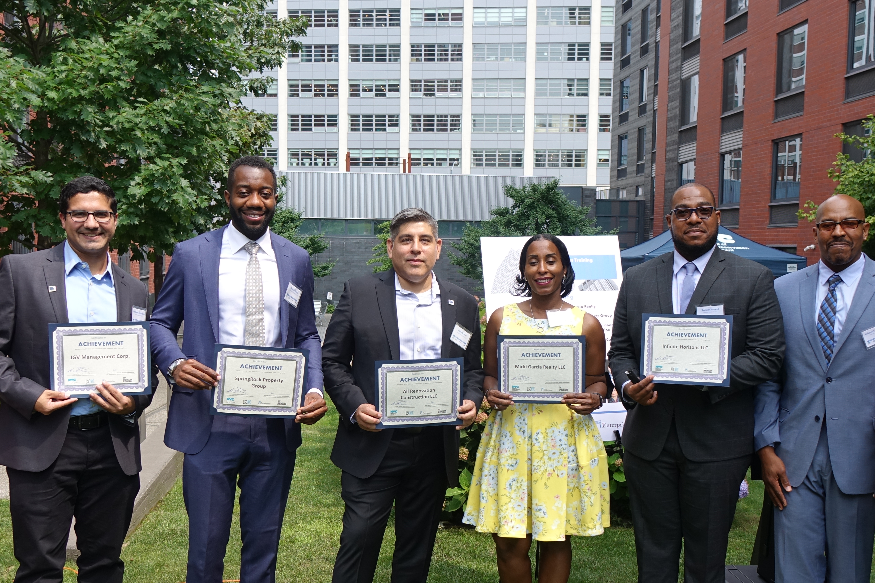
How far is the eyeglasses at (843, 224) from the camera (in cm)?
306.0
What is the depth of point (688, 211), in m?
3.12
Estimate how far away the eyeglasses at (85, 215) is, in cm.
308.4
